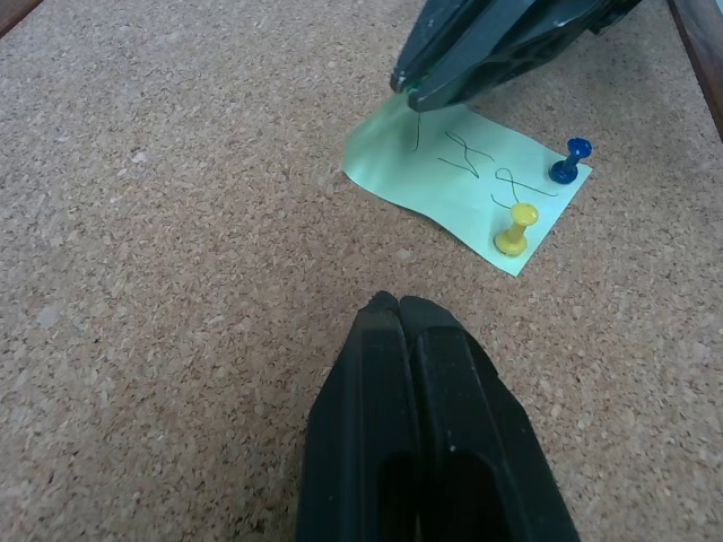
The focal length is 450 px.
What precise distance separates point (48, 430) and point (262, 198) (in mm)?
74

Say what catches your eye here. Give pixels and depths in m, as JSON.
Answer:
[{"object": "green note", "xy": [461, 171], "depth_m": 0.135}, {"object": "blue pin", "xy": [571, 159], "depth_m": 0.125}, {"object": "yellow pin", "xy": [515, 224], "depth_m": 0.111}]

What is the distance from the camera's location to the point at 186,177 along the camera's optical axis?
130 mm

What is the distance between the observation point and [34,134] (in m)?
0.14

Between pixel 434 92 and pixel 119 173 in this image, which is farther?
pixel 119 173

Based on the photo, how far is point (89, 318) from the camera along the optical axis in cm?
10.6

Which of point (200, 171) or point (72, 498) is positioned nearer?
point (72, 498)

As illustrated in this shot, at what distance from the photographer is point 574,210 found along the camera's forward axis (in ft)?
0.42

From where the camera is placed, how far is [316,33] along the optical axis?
17.3 centimetres

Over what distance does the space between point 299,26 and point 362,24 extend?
2.5cm

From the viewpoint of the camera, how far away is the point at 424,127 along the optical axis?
0.14 m

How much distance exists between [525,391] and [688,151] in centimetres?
10.5

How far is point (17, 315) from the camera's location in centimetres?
10.6

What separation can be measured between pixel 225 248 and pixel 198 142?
1.69 inches

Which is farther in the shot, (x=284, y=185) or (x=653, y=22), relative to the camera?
(x=653, y=22)

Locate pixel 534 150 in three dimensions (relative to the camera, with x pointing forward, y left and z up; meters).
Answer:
(0.141, -0.055, 0.039)

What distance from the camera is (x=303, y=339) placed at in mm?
104

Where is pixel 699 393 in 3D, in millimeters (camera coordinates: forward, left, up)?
(99, -76, -27)
